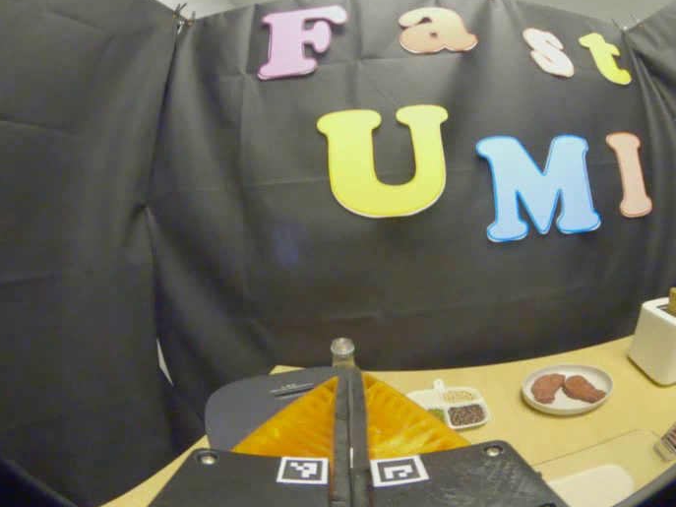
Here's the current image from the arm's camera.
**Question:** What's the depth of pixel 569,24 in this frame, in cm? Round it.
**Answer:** 66 centimeters

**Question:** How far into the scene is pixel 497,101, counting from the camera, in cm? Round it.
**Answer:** 74 centimeters

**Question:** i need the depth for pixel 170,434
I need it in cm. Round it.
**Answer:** 77 centimeters

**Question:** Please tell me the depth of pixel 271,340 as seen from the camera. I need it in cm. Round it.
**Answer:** 86 centimeters

